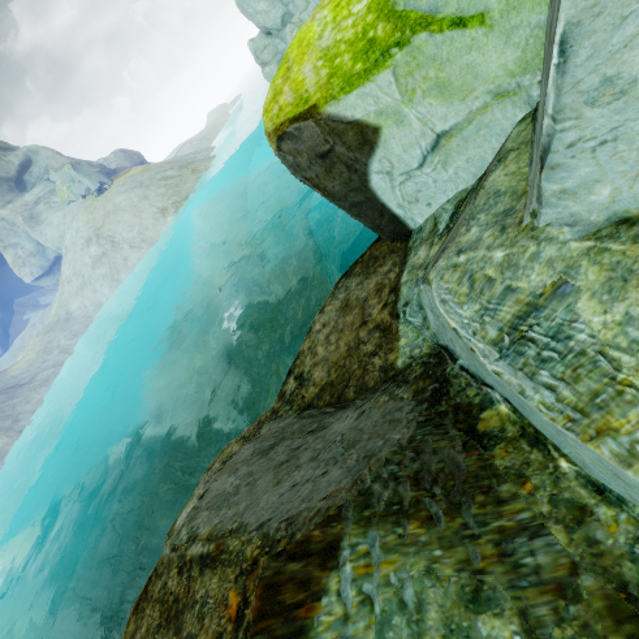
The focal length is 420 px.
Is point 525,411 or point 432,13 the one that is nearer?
point 525,411

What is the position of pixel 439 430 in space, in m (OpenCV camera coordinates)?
(0.51, 0.46, 1.75)

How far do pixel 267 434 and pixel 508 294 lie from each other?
87.0 inches

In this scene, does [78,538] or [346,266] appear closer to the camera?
[346,266]

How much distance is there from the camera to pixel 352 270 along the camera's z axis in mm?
3939

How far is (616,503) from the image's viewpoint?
115 cm

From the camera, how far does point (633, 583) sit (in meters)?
1.01

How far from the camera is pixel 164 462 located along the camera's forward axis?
23.0 metres

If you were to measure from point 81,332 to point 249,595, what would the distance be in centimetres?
4274

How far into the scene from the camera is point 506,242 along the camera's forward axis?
166cm

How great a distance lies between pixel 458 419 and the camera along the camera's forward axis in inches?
68.9

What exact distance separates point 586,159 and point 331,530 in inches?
60.3

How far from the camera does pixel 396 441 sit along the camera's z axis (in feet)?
5.87

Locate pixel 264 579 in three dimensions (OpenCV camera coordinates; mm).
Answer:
(-183, 902, 1541)

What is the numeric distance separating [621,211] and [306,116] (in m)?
2.32

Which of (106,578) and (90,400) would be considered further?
(90,400)

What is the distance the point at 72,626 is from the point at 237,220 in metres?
28.0

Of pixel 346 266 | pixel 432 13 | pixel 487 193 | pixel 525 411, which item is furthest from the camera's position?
pixel 346 266

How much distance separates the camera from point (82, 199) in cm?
4482

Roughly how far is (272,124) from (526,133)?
1.98 metres

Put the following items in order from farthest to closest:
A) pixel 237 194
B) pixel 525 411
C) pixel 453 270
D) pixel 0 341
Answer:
pixel 0 341
pixel 237 194
pixel 453 270
pixel 525 411

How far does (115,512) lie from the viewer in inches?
860

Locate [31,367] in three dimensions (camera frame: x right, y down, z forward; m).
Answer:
(-24.13, 3.86, 37.30)
